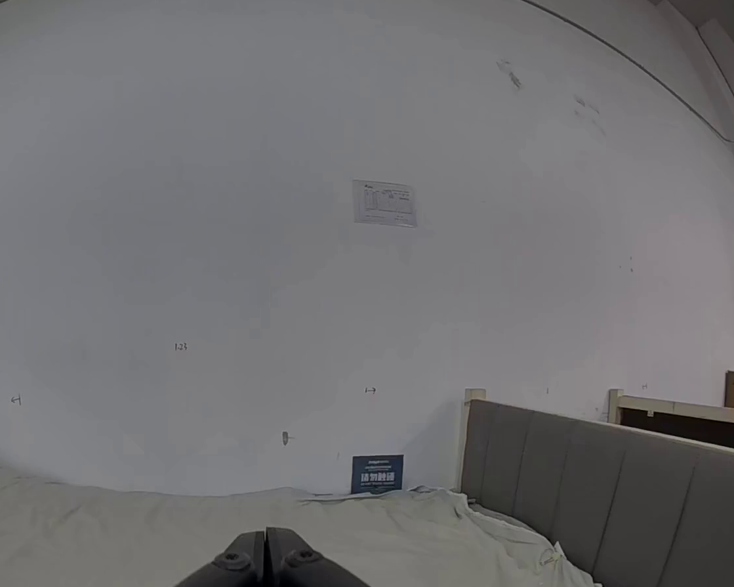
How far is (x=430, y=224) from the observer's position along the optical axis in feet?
4.402

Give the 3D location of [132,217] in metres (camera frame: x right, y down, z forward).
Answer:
(-0.765, -0.293, 1.080)

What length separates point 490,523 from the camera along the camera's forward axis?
2.508 feet

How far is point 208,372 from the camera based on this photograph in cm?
105.7

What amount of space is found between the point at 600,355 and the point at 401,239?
102.3cm

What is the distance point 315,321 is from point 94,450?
85.9cm

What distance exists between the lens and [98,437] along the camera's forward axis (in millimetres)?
912

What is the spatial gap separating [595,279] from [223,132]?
63.28 inches

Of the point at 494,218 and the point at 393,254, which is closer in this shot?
the point at 393,254

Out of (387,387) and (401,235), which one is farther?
(401,235)

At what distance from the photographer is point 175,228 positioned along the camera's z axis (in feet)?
3.647

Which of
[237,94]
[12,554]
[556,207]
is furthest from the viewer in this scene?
[556,207]

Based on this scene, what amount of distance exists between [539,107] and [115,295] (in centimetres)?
198.0

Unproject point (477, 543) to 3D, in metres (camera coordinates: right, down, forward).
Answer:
(0.278, 0.522, 0.684)

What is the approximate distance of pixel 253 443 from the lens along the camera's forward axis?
105.1cm

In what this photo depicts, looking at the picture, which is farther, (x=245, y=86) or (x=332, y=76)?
(x=332, y=76)

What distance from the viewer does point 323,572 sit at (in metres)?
0.067

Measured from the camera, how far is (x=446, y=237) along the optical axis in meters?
1.349

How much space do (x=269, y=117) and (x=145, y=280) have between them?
0.740 metres

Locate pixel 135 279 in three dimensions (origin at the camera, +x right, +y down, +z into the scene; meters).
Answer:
(-0.734, -0.074, 1.047)

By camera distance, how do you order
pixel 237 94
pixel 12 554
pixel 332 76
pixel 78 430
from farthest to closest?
pixel 332 76
pixel 237 94
pixel 78 430
pixel 12 554

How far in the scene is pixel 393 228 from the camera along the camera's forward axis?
1301 mm

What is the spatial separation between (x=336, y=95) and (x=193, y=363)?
44.16 inches
